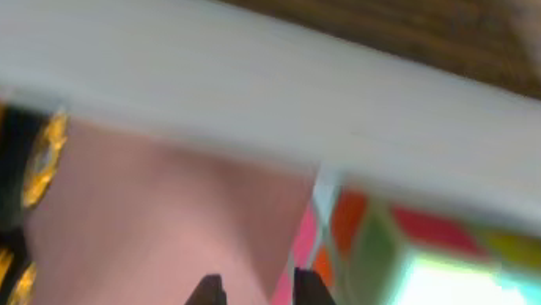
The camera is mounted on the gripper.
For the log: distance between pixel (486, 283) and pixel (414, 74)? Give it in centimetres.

5.6 centimetres

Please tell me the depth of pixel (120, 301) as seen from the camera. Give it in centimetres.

14.7 centimetres

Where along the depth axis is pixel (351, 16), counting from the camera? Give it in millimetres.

124 millimetres

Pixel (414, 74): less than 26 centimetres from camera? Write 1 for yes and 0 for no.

1

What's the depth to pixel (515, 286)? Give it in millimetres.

90 millimetres

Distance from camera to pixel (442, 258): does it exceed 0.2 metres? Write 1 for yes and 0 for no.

0

